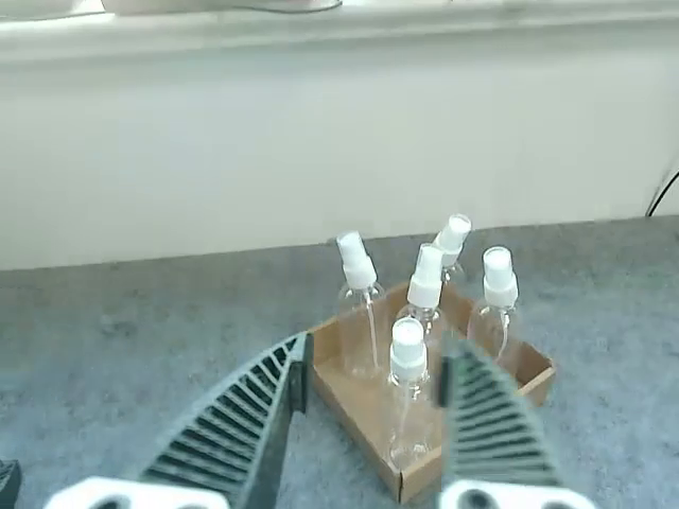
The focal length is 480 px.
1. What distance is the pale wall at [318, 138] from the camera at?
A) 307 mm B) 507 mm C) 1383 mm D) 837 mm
B
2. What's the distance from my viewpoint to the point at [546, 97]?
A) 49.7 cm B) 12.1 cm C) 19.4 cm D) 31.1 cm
A
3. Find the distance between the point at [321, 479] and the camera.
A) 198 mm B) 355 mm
B
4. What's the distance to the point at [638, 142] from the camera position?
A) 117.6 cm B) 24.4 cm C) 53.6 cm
C
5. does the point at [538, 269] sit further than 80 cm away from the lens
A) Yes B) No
B
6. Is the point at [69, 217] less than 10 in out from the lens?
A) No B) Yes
A
